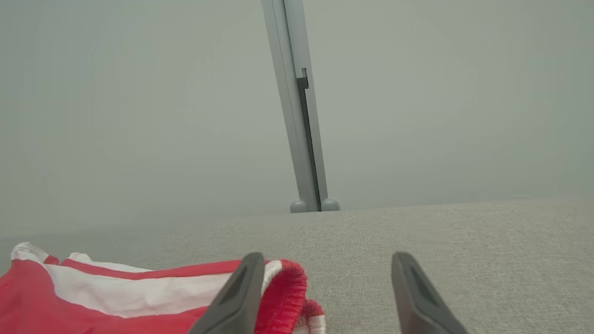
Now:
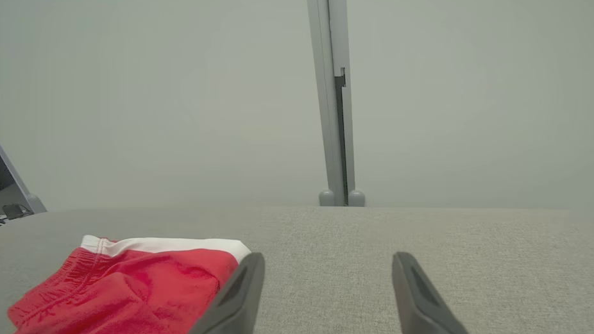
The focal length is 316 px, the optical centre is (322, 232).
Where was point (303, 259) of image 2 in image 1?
hidden
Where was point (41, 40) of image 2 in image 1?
out of view
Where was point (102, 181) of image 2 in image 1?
[53, 206]
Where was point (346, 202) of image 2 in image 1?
[318, 210]
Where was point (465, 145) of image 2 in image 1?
[438, 144]
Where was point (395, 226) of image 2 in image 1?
[368, 227]
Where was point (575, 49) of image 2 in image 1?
[541, 36]
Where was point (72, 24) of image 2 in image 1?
[11, 38]
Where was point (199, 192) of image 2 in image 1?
[160, 212]
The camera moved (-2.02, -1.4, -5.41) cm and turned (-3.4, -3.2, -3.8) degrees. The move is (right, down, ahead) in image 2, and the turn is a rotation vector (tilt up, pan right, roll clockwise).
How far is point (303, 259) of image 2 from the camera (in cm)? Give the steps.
Match in image 1: hidden, so can't triangulate
Depth: about 32.9 cm
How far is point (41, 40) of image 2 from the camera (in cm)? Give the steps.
Match in image 1: out of view, so can't triangulate
Depth: about 70.8 cm
